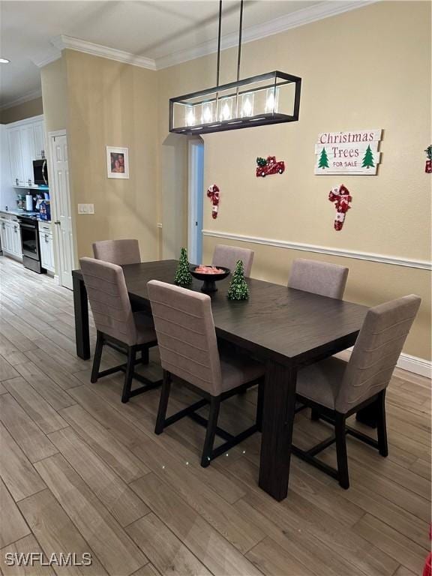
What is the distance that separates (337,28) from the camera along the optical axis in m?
3.32

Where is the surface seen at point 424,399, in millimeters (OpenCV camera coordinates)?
(1525, 813, 2881)

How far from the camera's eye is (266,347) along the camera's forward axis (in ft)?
5.96

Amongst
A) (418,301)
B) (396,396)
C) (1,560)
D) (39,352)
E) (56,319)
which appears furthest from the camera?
(56,319)

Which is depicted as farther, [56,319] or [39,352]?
[56,319]

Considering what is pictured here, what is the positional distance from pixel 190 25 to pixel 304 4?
3.86 ft

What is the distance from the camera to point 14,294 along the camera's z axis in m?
5.14

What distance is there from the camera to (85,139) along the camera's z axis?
4.73m

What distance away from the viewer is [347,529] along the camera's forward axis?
1775 mm

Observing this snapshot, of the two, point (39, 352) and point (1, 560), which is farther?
point (39, 352)

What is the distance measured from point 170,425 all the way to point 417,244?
2.29 meters

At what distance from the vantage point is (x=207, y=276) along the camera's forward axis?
8.54 ft

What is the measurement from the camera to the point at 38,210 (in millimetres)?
6957

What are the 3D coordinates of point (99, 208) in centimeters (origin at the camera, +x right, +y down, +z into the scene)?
(-149, -101, 503)

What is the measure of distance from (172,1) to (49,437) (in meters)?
3.55

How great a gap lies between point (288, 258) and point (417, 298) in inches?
85.0

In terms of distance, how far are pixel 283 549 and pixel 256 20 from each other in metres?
4.14

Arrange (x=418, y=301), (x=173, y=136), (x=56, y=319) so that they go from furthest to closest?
1. (x=173, y=136)
2. (x=56, y=319)
3. (x=418, y=301)

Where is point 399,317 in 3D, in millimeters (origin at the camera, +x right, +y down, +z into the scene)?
(853, 138, 1836)

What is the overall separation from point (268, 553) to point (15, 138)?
7.55 m

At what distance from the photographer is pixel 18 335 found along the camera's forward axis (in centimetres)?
381

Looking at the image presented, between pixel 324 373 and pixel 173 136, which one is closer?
pixel 324 373

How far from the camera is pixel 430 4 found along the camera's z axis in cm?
278
